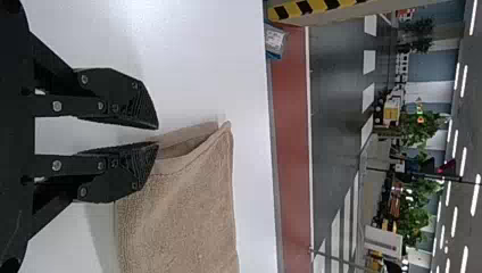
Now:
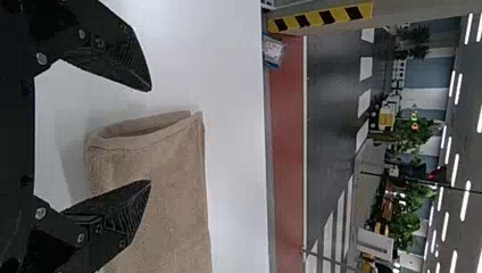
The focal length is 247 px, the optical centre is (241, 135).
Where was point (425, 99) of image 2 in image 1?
[430, 92]
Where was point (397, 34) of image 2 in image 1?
[399, 28]
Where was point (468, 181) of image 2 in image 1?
[478, 174]
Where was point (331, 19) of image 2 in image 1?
[335, 3]
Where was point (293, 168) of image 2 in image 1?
[298, 165]
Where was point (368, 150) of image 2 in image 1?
[373, 146]
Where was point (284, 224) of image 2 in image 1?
[291, 224]
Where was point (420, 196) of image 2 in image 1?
[427, 191]
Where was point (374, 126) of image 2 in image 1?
[379, 121]
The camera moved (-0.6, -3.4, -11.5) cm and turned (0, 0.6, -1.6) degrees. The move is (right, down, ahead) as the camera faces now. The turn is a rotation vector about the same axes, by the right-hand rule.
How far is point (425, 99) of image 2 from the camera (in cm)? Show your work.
Match in image 1: (430, 92)
Lens distortion: small
Corrected for the turn = (430, 92) rotated by (0, -0.6, 1.6) degrees = (427, 98)
Shift in x = 427 - 425 = 2 px, too small to triangulate
Depth ~ 1259.6 cm
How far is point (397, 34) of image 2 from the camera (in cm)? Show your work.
Match in image 1: (399, 28)
Lens distortion: small
Corrected for the turn = (399, 28) rotated by (0, -0.6, 1.6) degrees = (398, 33)
Shift in x = 398 - 397 = 1 px, too small to triangulate
Depth ~ 1213.3 cm
